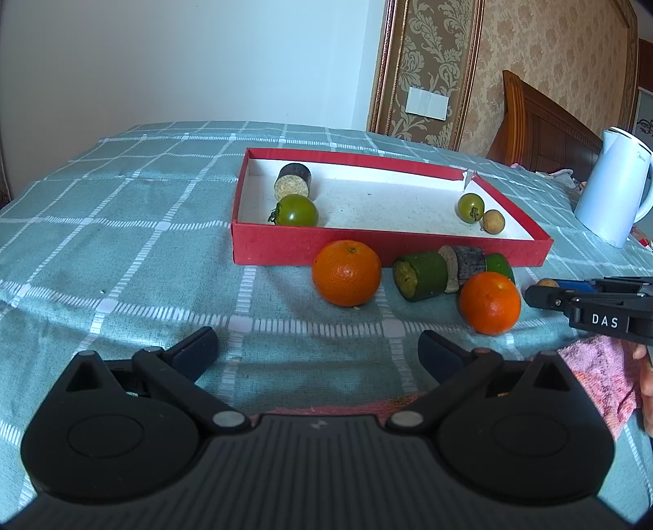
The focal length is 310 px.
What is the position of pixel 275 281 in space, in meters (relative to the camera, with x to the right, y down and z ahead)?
(-0.029, 0.016, 0.202)

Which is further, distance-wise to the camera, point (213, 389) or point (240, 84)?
point (240, 84)

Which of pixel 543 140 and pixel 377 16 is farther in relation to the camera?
pixel 543 140

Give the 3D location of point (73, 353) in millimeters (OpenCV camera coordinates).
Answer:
(-137, 54, 123)

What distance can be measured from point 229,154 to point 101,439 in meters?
0.43

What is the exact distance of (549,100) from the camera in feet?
3.39

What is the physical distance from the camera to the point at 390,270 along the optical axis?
227 millimetres

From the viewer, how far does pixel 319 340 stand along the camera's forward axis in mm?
165

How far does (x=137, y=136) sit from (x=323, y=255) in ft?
1.70

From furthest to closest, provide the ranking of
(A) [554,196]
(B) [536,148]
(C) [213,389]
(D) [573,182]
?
(D) [573,182] > (B) [536,148] > (A) [554,196] > (C) [213,389]

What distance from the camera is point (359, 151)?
20.25 inches

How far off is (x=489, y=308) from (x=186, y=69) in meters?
0.90

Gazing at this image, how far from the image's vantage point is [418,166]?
383 millimetres

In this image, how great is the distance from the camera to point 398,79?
0.80m

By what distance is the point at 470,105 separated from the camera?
980 millimetres

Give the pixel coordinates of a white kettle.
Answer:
(612, 191)

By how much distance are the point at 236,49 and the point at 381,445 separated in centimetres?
92.9

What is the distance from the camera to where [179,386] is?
7.2 centimetres
